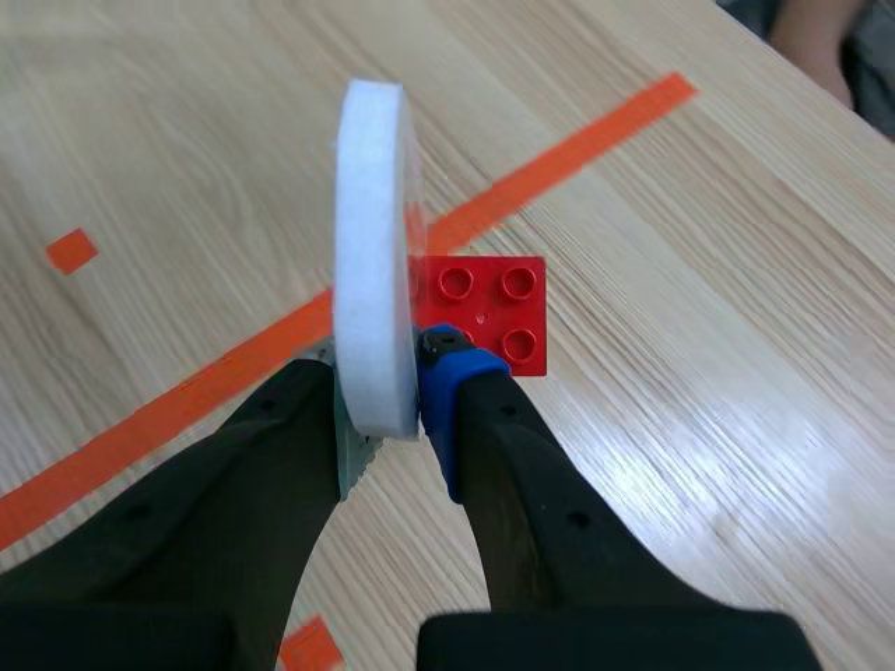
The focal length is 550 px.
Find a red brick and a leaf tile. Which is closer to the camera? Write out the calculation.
Red brick: at (491, 315), depth ≈ 15.1 cm
Leaf tile: at (375, 315), depth ≈ 8.9 cm
Depths: 8.9 < 15.1
Answer: leaf tile
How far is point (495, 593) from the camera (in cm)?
8.6
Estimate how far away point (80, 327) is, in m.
0.252
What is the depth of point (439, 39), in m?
0.324
